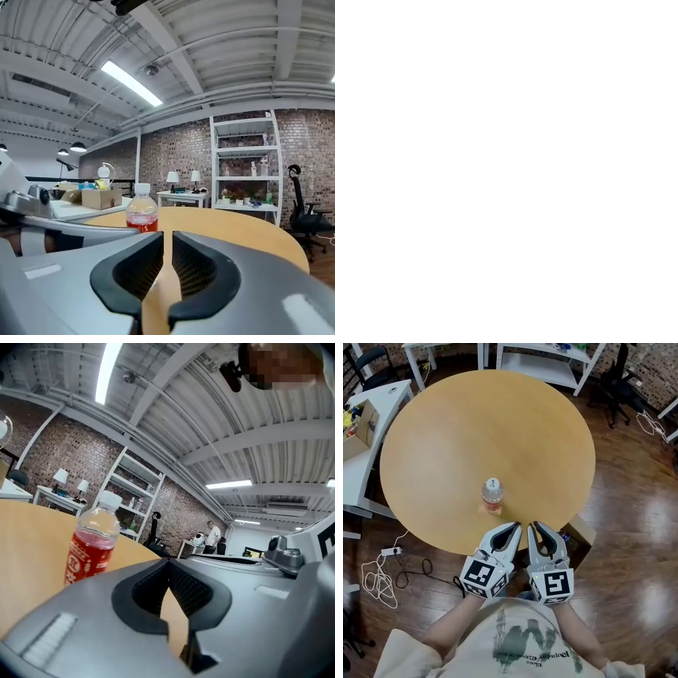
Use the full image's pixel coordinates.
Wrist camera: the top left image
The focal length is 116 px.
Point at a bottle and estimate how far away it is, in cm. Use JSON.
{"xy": [140, 212], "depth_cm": 20.6}
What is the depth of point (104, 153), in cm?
458.4
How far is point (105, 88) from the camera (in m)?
2.19
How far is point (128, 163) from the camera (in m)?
3.68
